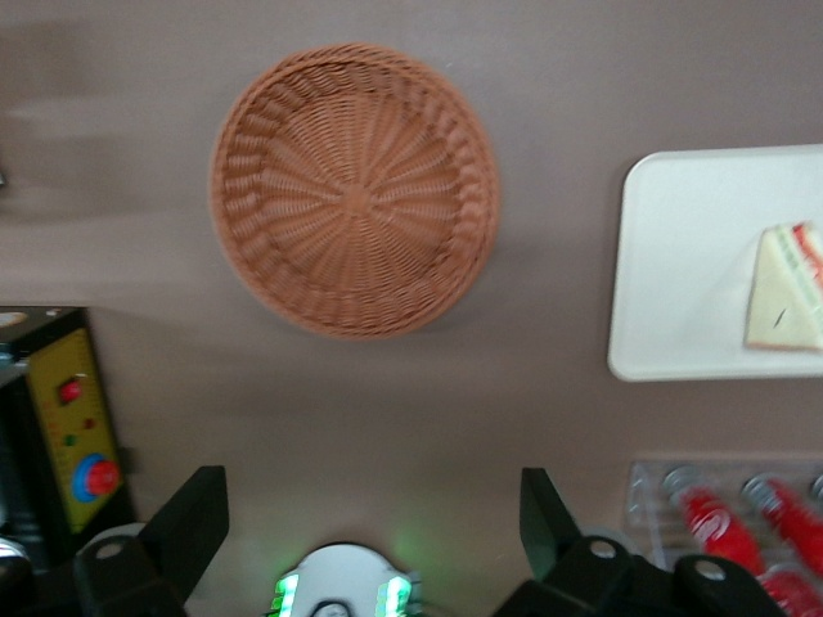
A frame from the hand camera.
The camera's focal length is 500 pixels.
> Along the direction of approach, how far does the basket @ (355, 189) lie ahead of the tips, in centimetres? Leave out the unit.
40.3
> Looking at the wrist feed, should the fingers be moved up or down to point at the basket @ (355, 189)?
up
> Is it a move to the right to line the TCP up with the basket @ (355, 189)?
no
